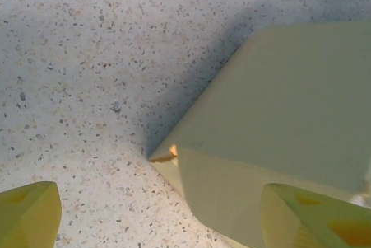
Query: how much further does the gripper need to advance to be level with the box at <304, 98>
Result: About 9.6 centimetres.
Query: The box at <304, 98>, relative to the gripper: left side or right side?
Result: Right for the box at <304, 98>.
